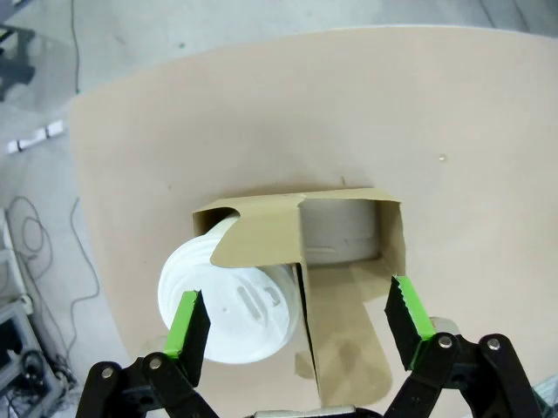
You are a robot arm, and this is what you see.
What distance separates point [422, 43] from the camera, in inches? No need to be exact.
12 inches
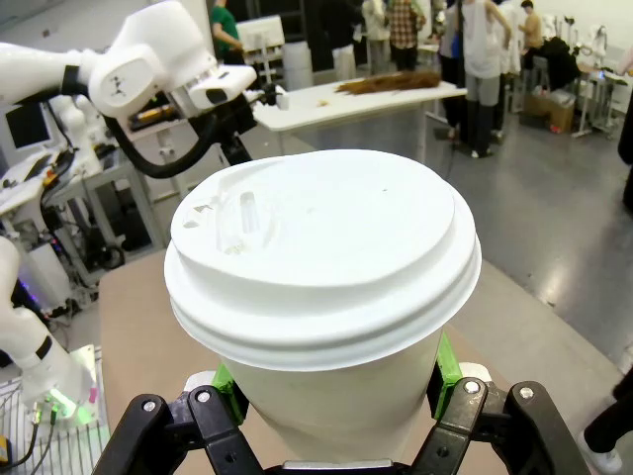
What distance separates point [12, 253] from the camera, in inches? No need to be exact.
21 inches
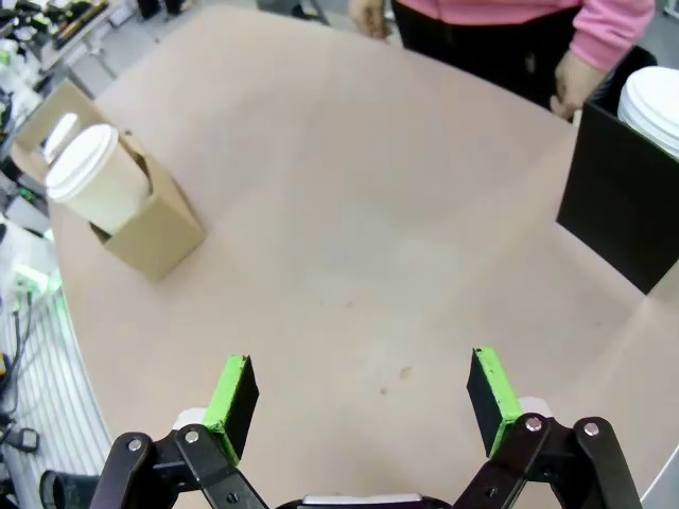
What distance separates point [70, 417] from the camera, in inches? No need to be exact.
22 inches
